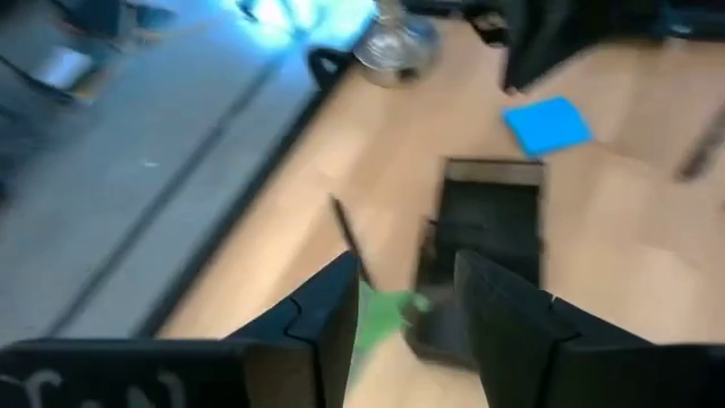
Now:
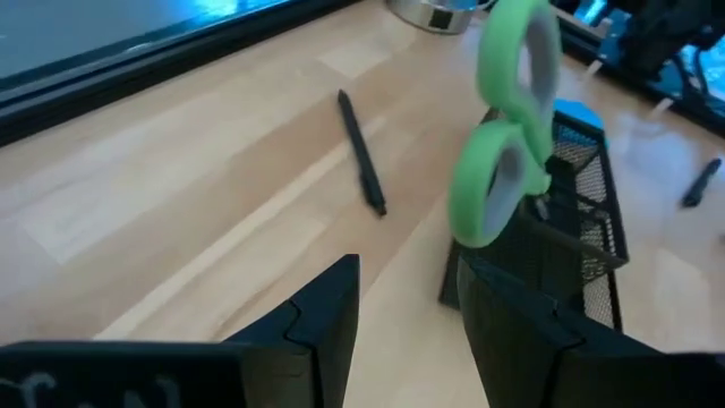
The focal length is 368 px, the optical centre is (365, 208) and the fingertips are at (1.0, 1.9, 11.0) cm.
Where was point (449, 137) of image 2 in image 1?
[421, 194]
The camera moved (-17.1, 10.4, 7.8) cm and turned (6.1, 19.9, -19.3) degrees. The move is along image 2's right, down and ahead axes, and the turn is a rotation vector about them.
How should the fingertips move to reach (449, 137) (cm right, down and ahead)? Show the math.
Same point in image 1: (421, 194)
Lens distortion: small
Without the rotation = (421, 194) rotated by (-6.1, -19.9, 19.3) degrees = (289, 231)
Disparity in x = 289 − 449 = -160 px
Pixels from centre = 289 − 365 = -76 px
Depth = (focal length × move right − pixels from centre × move ahead) / disparity = (368 × (-17.1) − (-76) × 7.8) / (-160) = (-6292.8 − (-592.8)) / (-160) = -5700 / (-160) = 35.6 cm
Right of the camera = (x − centre x) × depth / focal length = (449 − 365) × 35.6 / 368 = 8.1 cm
Down from the camera = (y − centre y) × depth / focal length = (137 − 208) × 35.6 / 368 = -6.9 cm
From the fingertips = (right, down, depth) − fingertips = (8.1, -6.9, 35.6) − (1.0, 1.9, 11.0) = (7.1, -8.8, 24.6) cm
Between the fingers? no
